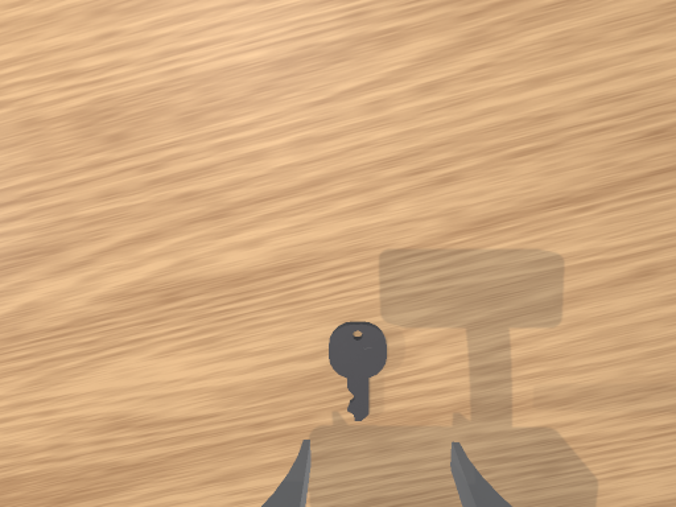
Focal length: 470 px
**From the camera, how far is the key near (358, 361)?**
Approximately 18.6 cm.

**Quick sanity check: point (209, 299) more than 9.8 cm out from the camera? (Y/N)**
Y.

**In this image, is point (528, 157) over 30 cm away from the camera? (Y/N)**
N.

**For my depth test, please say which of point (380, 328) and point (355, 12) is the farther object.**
Point (380, 328).

